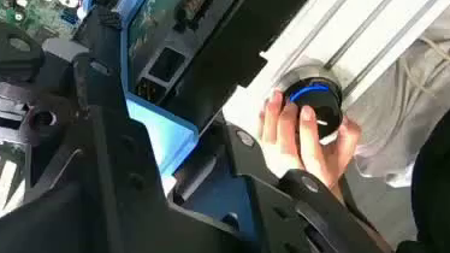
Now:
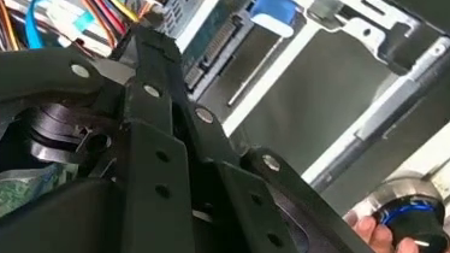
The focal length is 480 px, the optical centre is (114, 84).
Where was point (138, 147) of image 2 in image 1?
on the gripper
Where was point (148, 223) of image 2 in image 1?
on the gripper
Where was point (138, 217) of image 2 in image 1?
on the gripper
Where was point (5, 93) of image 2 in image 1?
on the gripper
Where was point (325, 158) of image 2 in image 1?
out of view
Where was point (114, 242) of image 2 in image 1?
on the gripper
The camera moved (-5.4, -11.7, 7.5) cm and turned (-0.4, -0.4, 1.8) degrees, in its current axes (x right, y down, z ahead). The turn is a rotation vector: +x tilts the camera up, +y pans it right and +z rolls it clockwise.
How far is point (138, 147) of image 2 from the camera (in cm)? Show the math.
In image 1: it moves with the camera, so can't triangulate
Estimated depth ~ 9.0 cm
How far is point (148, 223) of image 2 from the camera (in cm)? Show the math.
In image 1: it moves with the camera, so can't triangulate
Estimated depth ~ 7.3 cm
